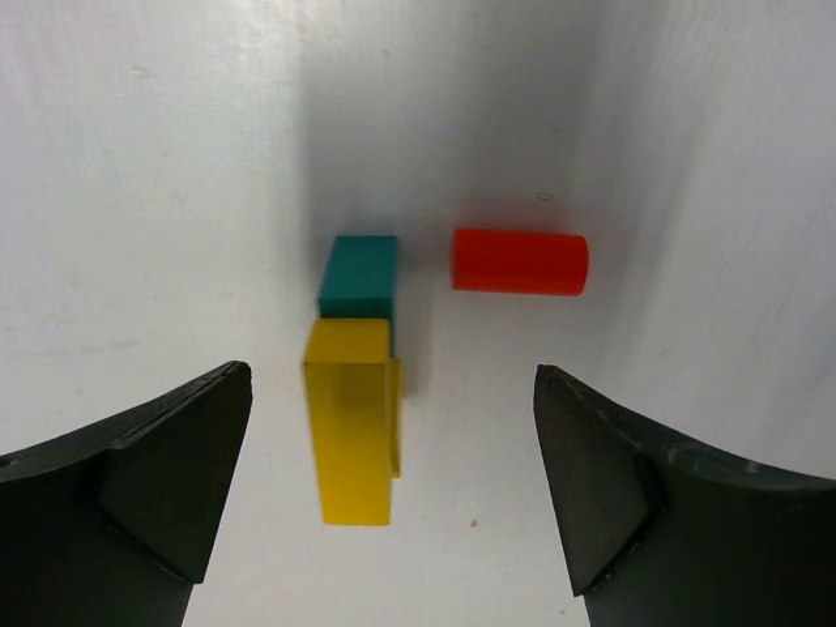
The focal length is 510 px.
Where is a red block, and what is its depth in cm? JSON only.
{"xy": [512, 261], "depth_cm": 19.2}
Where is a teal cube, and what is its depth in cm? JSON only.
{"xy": [358, 288], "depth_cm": 17.2}
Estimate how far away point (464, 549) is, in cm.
31.8
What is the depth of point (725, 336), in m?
0.23
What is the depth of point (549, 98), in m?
0.18
